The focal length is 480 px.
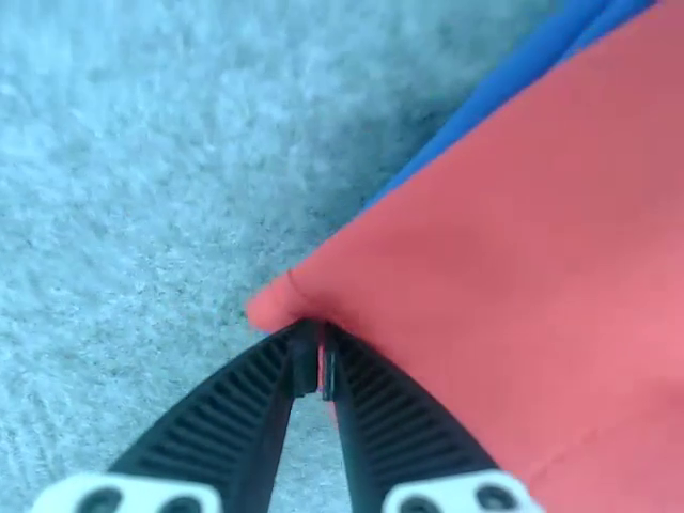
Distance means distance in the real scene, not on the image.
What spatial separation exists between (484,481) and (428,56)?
0.311 feet

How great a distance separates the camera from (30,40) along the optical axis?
4.80 inches

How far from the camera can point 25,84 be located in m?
0.13

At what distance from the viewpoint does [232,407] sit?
0.316 ft

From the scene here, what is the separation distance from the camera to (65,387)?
0.577ft

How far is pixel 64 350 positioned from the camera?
0.17 meters

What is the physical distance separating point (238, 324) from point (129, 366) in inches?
1.77

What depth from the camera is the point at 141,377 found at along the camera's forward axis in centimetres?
17.3

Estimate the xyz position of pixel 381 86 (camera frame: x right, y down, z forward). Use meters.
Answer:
(0.007, -0.043, 0.123)

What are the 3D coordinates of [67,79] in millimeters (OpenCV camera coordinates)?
(-74, -46, 126)

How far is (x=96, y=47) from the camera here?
0.400 ft

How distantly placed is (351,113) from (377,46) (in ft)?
0.06

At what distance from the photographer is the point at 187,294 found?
157 millimetres

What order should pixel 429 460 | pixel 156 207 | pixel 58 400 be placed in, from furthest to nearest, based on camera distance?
pixel 58 400, pixel 156 207, pixel 429 460

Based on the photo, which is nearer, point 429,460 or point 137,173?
point 429,460

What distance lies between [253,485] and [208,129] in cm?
8.9

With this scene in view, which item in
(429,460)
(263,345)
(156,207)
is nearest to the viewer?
(429,460)

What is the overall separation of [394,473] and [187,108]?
10.2 cm

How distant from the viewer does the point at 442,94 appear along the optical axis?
12.3cm

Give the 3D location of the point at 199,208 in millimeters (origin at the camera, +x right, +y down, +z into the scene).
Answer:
(-45, -14, 142)

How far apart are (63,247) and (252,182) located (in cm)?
6.6

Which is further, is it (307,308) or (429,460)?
(307,308)
